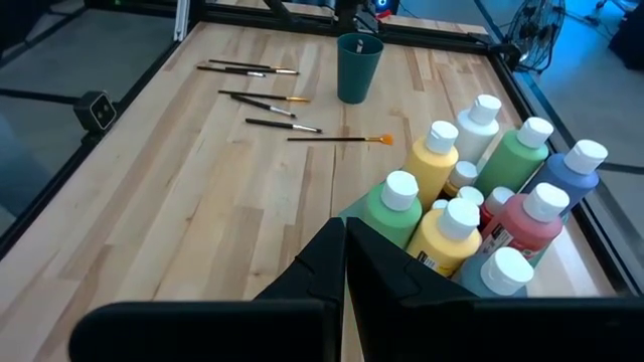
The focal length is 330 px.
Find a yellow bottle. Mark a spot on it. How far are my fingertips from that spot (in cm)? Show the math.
Where the fingertips would meet: pixel (353, 233), depth: about 10.9 cm
Yellow bottle: pixel (446, 239), depth: about 26.1 cm
Forward = object depth - fingertip depth = 26.1 - 10.9 = 15.2 cm
Right of the fingertips: about 9.0 cm
Down from the fingertips: about 3.1 cm
Distance = sqrt(forward^2 + right^2 + down^2) = sqrt(15.2^2 + 9.0^2 + 3.1^2) = 17.9 cm
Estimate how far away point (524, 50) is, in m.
2.45
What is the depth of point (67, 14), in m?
2.70
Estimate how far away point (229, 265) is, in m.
0.38
